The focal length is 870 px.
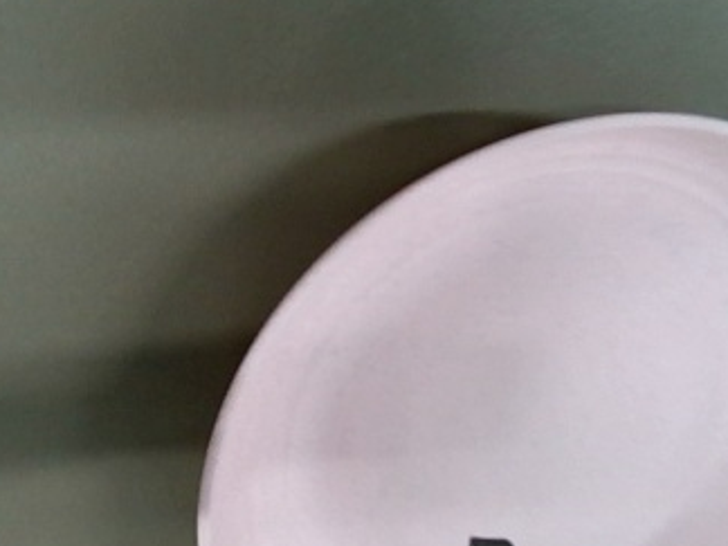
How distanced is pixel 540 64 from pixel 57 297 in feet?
0.447

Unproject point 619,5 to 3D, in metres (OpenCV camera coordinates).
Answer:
(0.065, -0.068, 0.228)

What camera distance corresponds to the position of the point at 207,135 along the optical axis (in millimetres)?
209

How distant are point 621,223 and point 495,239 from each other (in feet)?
0.120

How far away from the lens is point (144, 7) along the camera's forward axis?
195 millimetres

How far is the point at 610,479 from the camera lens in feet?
0.905

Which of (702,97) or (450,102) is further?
(702,97)

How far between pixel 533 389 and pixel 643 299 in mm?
40

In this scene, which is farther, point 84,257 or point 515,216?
point 515,216

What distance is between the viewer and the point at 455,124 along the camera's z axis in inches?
8.92

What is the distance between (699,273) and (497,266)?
0.204 feet

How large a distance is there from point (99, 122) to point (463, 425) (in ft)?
0.433

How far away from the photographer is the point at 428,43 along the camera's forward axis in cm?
21.7

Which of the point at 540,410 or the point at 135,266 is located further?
the point at 540,410

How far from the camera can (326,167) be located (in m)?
0.221

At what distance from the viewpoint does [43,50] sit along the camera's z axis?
0.628ft

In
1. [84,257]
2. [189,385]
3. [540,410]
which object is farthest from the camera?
[540,410]

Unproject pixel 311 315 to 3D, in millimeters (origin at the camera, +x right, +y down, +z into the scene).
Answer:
(-14, 11, 222)

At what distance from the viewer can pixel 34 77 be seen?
0.632ft

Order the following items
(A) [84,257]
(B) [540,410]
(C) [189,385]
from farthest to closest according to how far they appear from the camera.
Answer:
(B) [540,410], (C) [189,385], (A) [84,257]

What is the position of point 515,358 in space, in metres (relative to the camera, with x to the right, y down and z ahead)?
(0.042, 0.024, 0.251)

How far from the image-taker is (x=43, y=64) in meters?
0.192

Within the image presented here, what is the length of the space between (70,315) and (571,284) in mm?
136
